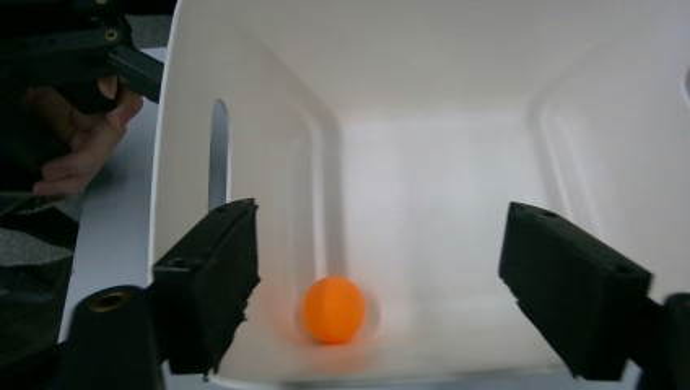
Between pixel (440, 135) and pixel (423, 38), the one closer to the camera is pixel (423, 38).
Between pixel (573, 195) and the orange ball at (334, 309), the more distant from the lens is pixel (573, 195).
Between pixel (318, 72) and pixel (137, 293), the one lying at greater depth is pixel (318, 72).
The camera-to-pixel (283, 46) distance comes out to 22 cm.
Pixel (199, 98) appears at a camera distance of 16 cm.
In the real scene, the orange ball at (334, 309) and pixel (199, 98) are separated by 15 cm, point to point.
